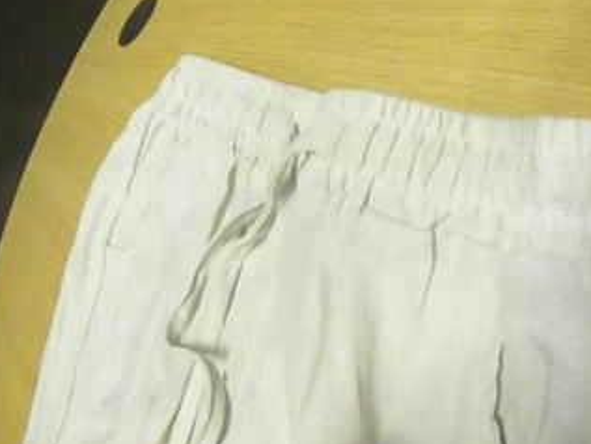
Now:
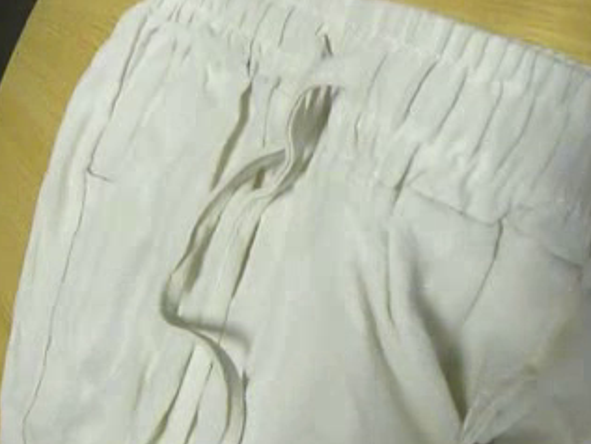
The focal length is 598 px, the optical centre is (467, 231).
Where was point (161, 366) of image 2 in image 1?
[166, 385]
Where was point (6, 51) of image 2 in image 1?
[31, 137]
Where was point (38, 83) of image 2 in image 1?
[62, 168]
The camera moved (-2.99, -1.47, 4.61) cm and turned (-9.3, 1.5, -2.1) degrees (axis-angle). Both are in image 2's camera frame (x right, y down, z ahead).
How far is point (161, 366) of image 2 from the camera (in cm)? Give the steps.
In image 1: (166, 385)
Lens distortion: too large to triangulate
Depth: about 21.2 cm
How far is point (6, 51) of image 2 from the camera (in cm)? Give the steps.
In image 1: (31, 137)
Lens distortion: too large to triangulate
Depth: about 42.7 cm
